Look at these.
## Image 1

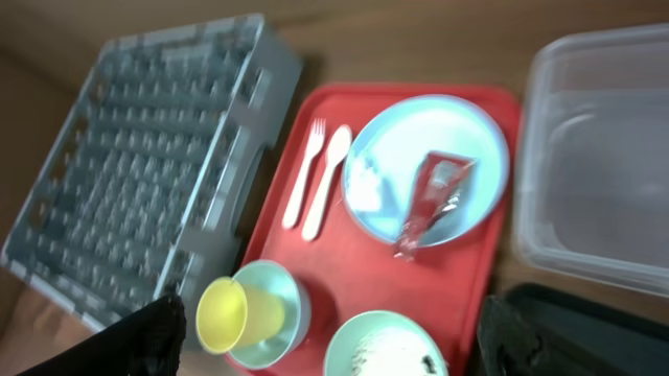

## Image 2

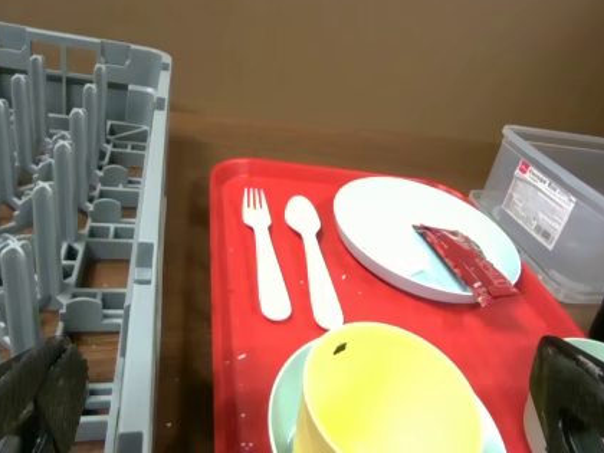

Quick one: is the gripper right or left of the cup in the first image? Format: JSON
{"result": "right"}
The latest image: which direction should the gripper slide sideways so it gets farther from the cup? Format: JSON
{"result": "left"}
